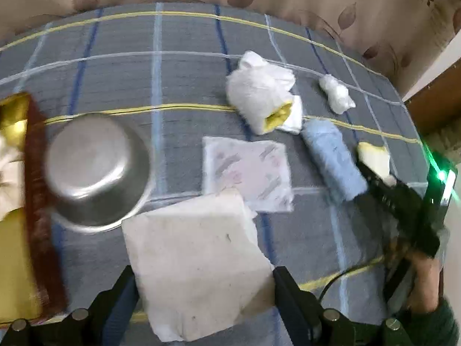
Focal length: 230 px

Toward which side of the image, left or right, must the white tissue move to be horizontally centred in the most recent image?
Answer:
left
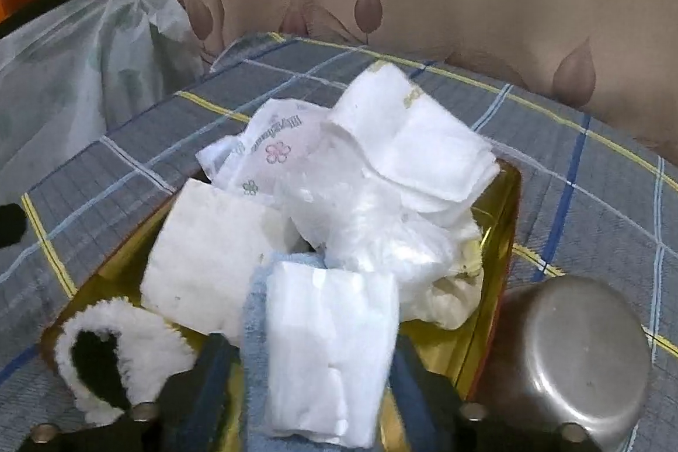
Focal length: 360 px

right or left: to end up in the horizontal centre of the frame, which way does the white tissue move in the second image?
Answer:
right
